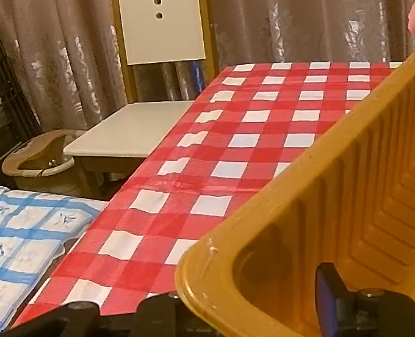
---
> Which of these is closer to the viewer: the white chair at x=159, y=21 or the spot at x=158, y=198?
spot at x=158, y=198
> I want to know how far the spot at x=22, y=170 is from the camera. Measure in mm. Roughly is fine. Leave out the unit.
1701
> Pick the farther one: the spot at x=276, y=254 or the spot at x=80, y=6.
spot at x=80, y=6
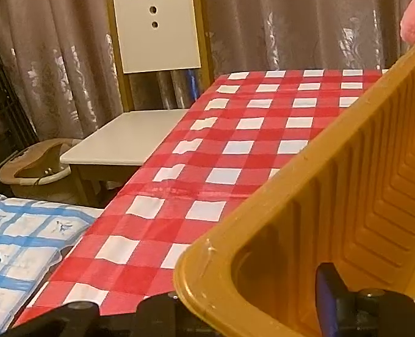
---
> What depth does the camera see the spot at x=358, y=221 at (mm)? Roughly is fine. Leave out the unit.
223
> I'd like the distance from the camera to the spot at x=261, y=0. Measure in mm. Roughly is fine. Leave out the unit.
1412
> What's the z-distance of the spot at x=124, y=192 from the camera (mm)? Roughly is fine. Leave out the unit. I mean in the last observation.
411
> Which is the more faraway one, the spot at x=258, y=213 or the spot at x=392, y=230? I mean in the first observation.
spot at x=392, y=230
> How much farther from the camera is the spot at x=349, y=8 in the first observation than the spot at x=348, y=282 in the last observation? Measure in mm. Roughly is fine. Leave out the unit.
1124
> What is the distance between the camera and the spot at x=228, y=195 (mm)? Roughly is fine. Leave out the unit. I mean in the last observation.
379
